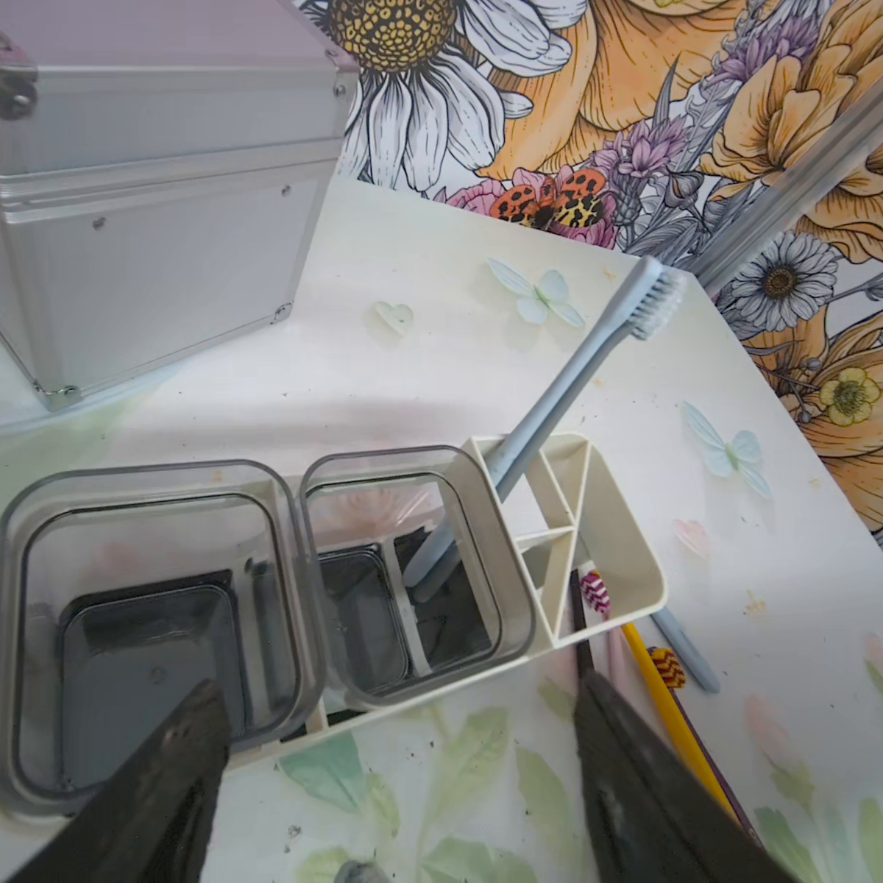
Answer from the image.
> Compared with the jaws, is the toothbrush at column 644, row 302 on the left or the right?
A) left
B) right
B
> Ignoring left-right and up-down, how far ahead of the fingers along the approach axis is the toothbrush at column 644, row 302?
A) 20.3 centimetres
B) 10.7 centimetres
B
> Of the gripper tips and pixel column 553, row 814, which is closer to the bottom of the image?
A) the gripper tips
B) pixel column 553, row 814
B
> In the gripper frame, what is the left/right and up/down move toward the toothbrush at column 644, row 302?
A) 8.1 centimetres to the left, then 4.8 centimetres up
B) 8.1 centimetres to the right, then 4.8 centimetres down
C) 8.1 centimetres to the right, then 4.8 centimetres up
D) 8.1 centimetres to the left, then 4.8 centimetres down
C
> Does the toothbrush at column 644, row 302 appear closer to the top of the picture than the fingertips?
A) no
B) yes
B
